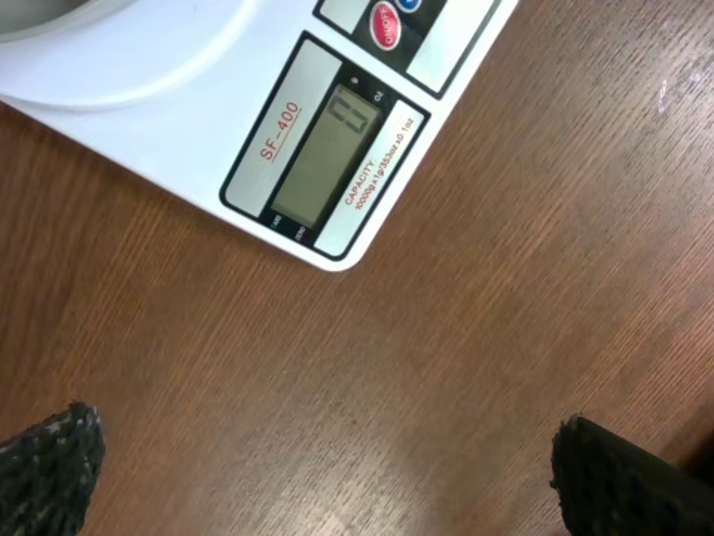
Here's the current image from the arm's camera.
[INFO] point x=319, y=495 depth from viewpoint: 25 cm
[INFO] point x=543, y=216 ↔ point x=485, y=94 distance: 6 cm
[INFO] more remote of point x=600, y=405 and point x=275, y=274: point x=600, y=405
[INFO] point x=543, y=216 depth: 22 cm
